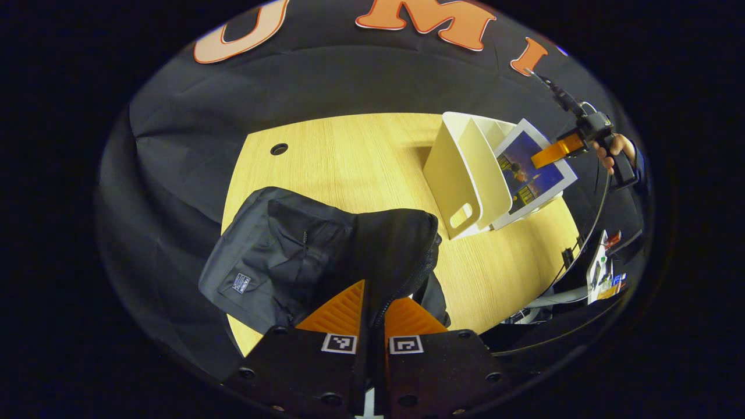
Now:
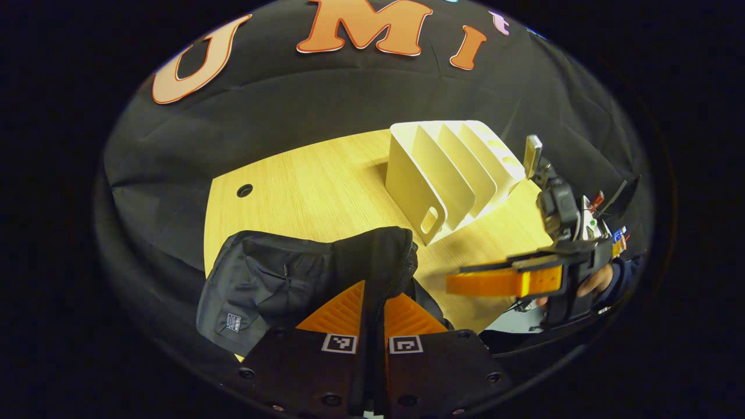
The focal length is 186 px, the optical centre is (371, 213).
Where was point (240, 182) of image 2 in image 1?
[276, 140]
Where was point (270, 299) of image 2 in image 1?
[284, 264]
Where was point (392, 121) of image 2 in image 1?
[444, 108]
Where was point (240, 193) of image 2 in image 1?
[273, 151]
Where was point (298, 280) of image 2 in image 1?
[316, 249]
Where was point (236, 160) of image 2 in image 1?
[274, 120]
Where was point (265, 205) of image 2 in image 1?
[298, 166]
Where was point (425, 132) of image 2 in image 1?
[476, 127]
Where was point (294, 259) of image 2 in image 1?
[316, 227]
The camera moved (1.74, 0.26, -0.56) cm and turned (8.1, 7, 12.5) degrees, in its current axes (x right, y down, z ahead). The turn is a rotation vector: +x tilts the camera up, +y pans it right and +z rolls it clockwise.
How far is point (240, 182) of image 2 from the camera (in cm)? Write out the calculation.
In image 1: (276, 140)
Lens distortion: too large to triangulate
Depth ≈ 49.4 cm
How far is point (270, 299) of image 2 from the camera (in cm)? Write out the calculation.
In image 1: (284, 264)
Lens distortion: too large to triangulate
Depth ≈ 24.1 cm
